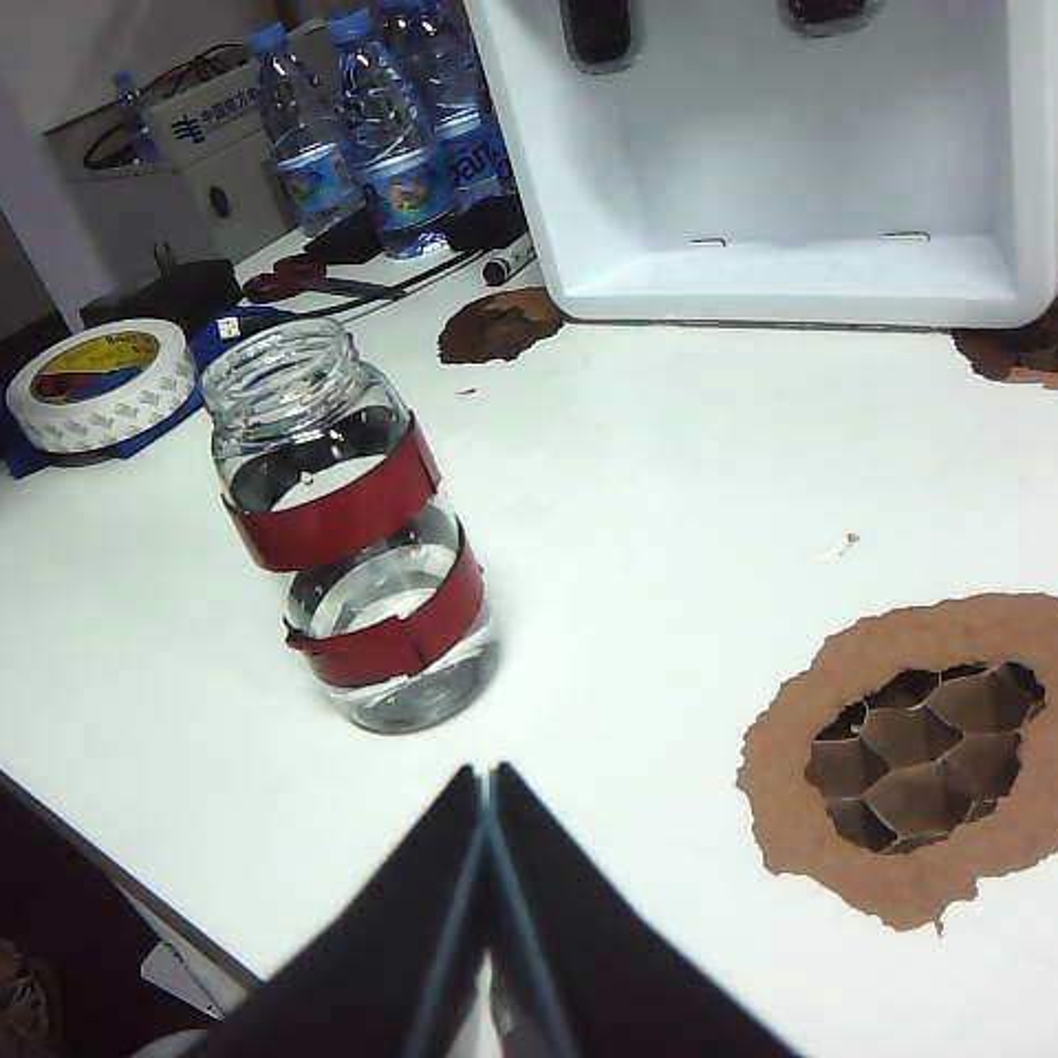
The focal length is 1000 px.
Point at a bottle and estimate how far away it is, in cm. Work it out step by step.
Location: (393, 148)
Endpoints: (347, 150), (425, 119)
Apparent size = √((425 − 347)² + (150 − 119)²) = 84 px
Actual size ≈ 6.0 cm
Depth = focal length × actual size / apparent size = 1000 × 6.0 / 84 = 71.4 cm
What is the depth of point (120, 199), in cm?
210.7
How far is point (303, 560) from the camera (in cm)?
29.2
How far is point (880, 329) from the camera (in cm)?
44.1
